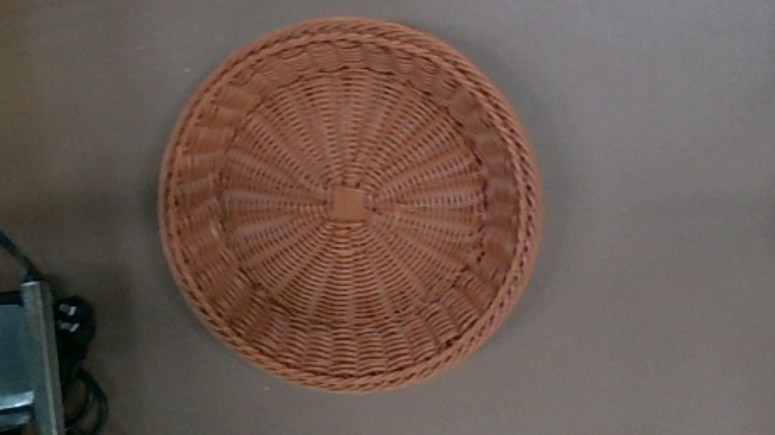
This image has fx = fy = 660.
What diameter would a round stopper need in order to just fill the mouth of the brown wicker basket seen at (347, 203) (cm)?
27.2 cm.
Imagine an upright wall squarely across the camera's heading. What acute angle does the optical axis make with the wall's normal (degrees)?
76 degrees.
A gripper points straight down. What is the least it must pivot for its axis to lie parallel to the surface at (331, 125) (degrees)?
88 degrees.
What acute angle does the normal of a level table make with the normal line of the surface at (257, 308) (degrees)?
54 degrees.
